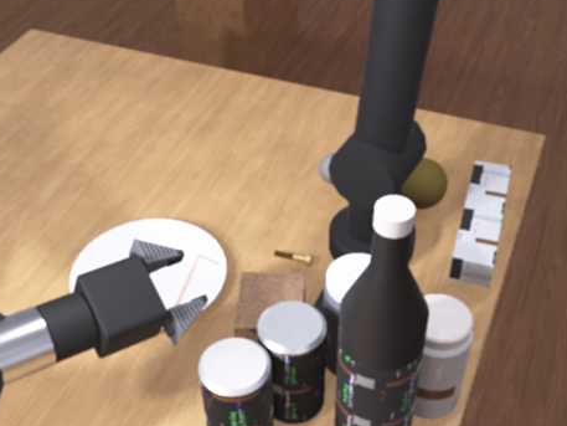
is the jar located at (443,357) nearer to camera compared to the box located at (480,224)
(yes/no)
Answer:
Yes
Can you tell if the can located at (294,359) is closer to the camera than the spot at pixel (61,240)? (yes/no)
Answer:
Yes
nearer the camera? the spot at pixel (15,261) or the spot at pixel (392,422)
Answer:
The spot at pixel (392,422)
